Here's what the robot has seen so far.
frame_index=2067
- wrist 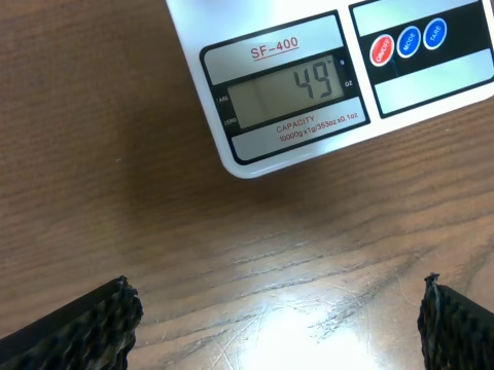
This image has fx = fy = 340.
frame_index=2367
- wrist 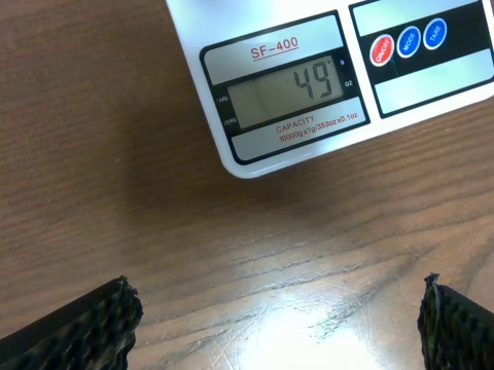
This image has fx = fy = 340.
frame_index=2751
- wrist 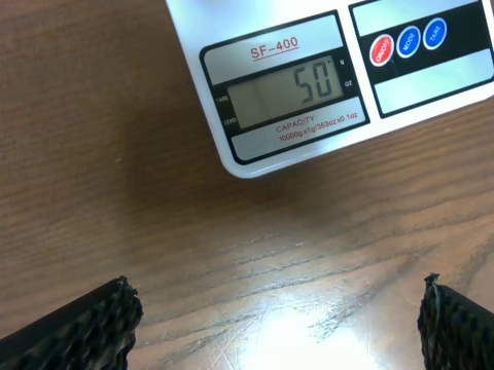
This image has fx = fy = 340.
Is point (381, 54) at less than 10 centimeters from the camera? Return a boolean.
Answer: false
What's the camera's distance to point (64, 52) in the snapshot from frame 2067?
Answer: approx. 17.1 centimeters
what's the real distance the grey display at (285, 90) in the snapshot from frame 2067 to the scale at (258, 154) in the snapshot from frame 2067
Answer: approx. 3.2 centimeters
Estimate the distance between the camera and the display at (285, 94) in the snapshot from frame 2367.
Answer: approx. 15.2 centimeters
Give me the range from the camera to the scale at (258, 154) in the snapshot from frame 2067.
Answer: approx. 15.4 centimeters
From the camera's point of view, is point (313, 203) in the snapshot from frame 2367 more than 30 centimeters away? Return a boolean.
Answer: false
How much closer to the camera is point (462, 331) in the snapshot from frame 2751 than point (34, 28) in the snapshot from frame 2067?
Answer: 10.1 centimeters
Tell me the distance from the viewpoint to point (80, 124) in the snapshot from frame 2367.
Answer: approx. 16.9 centimeters
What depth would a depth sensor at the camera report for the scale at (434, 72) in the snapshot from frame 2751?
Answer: approx. 15.5 centimeters
